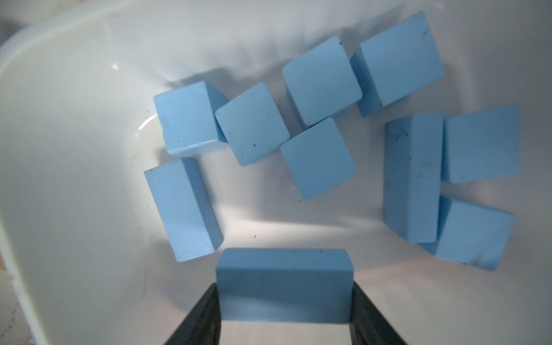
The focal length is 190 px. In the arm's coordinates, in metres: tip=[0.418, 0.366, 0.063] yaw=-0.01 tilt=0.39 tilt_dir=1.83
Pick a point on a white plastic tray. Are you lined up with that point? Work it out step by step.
White plastic tray: at (104, 288)
Spot straight below the gripper: (280, 289)
Gap right in the image ≈ -0.099 m
Gap up in the image ≈ -0.008 m
Image right, in the arm's axes = (cos(yaw), sin(yaw)) = (cos(-0.01), sin(-0.01)) = (1.000, -0.010)
Image up, in the arm's axes = (-sin(yaw), cos(yaw)) = (0.010, 1.000)
Move = gap right * image right + gap up * image up = -0.099 * (1.000, -0.010) + (-0.008) * (0.010, 1.000) = (-0.099, -0.007) m
Target = tip + move = (0.418, 0.366) + (-0.099, -0.007) = (0.319, 0.359) m
Distance to move = sqrt((-0.099)^2 + (-0.007)^2) = 0.099 m
Lined up (within 0.02 m)? 0.099 >= 0.02, so no
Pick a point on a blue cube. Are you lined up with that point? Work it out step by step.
Blue cube: at (323, 88)
Spot straight below the gripper: (280, 289)
Gap right in the image ≈ 0.019 m
Gap up in the image ≈ 0.092 m
Image right, in the arm's axes = (cos(yaw), sin(yaw)) = (cos(-0.01), sin(-0.01)) = (1.000, -0.010)
Image up, in the arm's axes = (-sin(yaw), cos(yaw)) = (0.010, 1.000)
Move = gap right * image right + gap up * image up = 0.019 * (1.000, -0.010) + 0.092 * (0.010, 1.000) = (0.020, 0.092) m
Target = tip + move = (0.418, 0.366) + (0.020, 0.092) = (0.438, 0.458) m
Distance to move = sqrt(0.020^2 + 0.092^2) = 0.094 m
Lined up (within 0.02 m)? 0.094 >= 0.02, so no
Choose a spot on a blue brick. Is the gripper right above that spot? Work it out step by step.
Blue brick: at (274, 285)
Spot straight below the gripper: (280, 289)
Gap right in the image ≈ -0.001 m
Gap up in the image ≈ 0.009 m
Image right, in the arm's axes = (cos(yaw), sin(yaw)) = (cos(-0.01), sin(-0.01)) = (1.000, -0.010)
Image up, in the arm's axes = (-sin(yaw), cos(yaw)) = (0.010, 1.000)
Move = gap right * image right + gap up * image up = -0.001 * (1.000, -0.010) + 0.009 * (0.010, 1.000) = (-0.001, 0.009) m
Target = tip + move = (0.418, 0.366) + (-0.001, 0.009) = (0.417, 0.375) m
Distance to move = sqrt((-0.001)^2 + 0.009^2) = 0.009 m
Lined up (within 0.02 m)? 0.009 < 0.02, so yes
